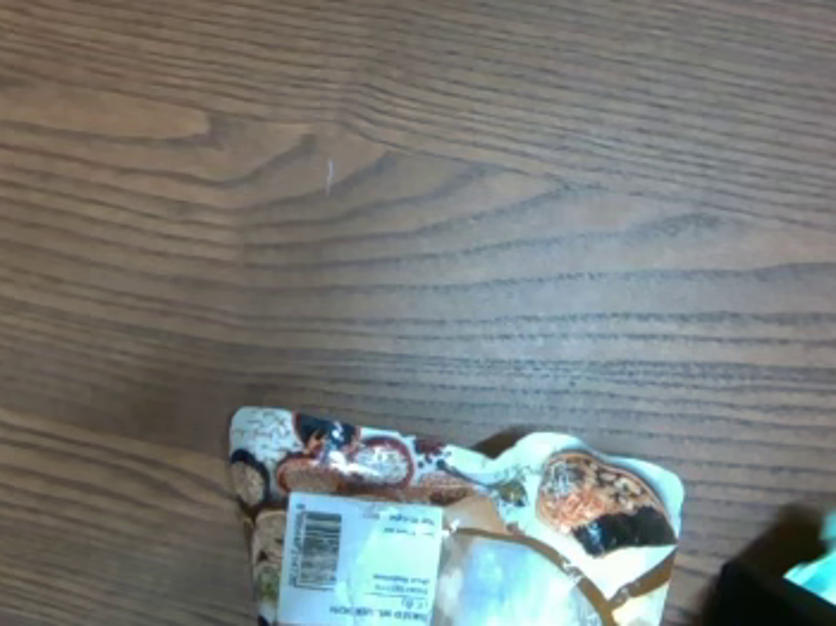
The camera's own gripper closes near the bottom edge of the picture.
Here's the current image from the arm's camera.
How far away from the viewer does the white label at pixel (359, 545) sit?
A. 1.11 m B. 0.67 m C. 0.24 m D. 0.40 m
Answer: C. 0.24 m
Can you tell me the distance from the gripper's fingers to the packet at pixel (459, 569)?
A. 0.17 m B. 0.28 m
Answer: A. 0.17 m
Which side of the fingers is the white label at pixel (359, 545) on, and how far over? [m] Roughly is fine.
Answer: 0.01 m to the right.
